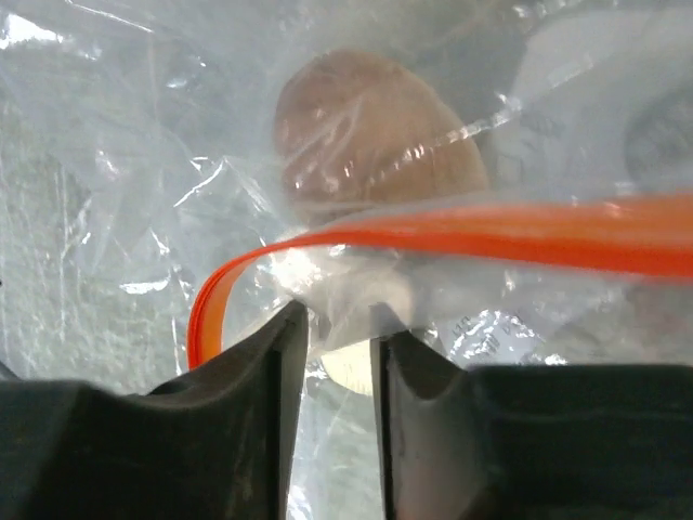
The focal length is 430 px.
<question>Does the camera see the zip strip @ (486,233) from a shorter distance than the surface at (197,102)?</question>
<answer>yep</answer>
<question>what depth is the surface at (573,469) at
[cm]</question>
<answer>3.0 centimetres</answer>
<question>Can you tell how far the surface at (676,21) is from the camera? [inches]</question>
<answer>4.4 inches</answer>
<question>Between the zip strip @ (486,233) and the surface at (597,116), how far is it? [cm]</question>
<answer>4.7 centimetres</answer>
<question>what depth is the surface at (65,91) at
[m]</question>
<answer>0.298 metres</answer>
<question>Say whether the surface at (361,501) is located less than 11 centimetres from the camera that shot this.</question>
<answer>nope</answer>
